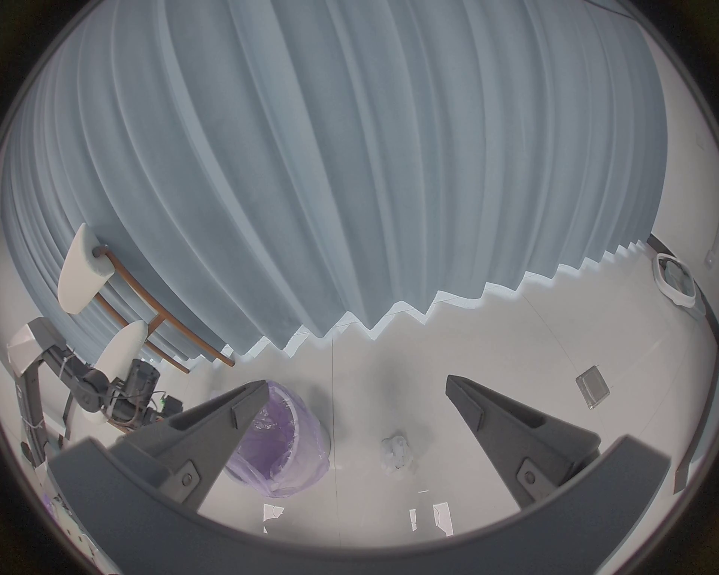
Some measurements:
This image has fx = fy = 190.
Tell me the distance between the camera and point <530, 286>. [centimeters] The camera's distance to point <530, 286> comes out to 64.3 centimeters.
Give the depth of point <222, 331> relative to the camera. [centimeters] Relative to the camera, point <222, 331> sits at a depth of 66.3 centimeters.
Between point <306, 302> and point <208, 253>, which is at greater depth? Of point <306, 302> and point <208, 253>, the camera is farther from point <306, 302>.
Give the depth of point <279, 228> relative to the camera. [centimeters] From the viewpoint of this photo, point <279, 228> is 47.2 centimeters away.
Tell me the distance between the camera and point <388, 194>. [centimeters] As far as I can tell, point <388, 194> is 48.1 centimeters from the camera.
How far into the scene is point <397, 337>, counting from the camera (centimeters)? Looking through the camera, point <397, 337> is about 68.2 centimeters away.
